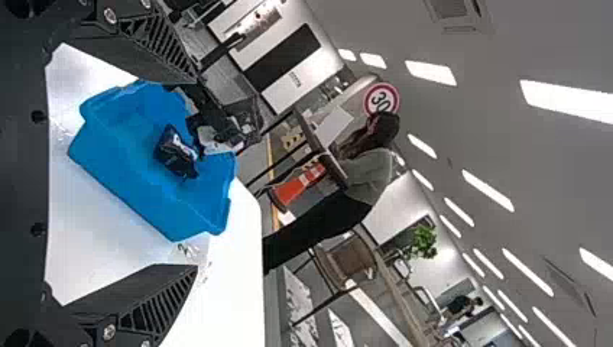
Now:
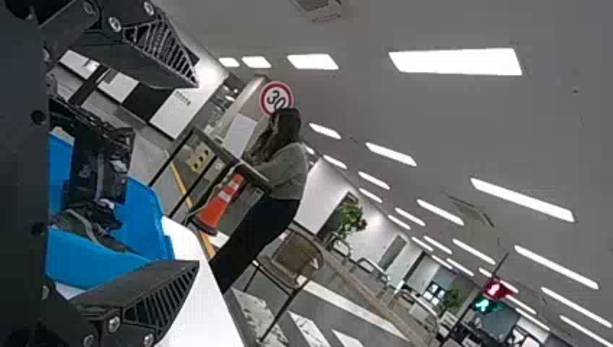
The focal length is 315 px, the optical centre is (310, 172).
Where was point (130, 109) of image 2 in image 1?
[249, 78]
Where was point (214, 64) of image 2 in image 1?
[333, 54]
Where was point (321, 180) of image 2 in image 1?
[402, 193]
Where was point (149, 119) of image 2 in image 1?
[262, 91]
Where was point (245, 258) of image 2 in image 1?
[303, 243]
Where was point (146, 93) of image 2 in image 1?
[267, 67]
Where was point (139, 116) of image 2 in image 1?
[254, 86]
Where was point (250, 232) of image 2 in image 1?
[315, 221]
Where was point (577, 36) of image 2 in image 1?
out of view
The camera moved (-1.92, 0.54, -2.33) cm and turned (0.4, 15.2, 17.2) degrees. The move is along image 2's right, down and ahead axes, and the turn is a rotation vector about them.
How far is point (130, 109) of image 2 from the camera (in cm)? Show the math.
In image 1: (249, 78)
Lens distortion: small
Corrected for the turn = (249, 78) rotated by (-0.4, -15.2, -17.2) degrees = (128, 108)
Parallax in x = 128 - 130 = -2 px, too small to triangulate
Estimated depth ≈ 613.0 cm
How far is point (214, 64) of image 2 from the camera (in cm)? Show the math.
In image 1: (333, 54)
Lens distortion: small
Corrected for the turn = (333, 54) rotated by (-0.4, -15.2, -17.2) degrees = (213, 64)
Parallax in x = 213 - 214 = -1 px, too small to triangulate
Estimated depth ≈ 687.1 cm
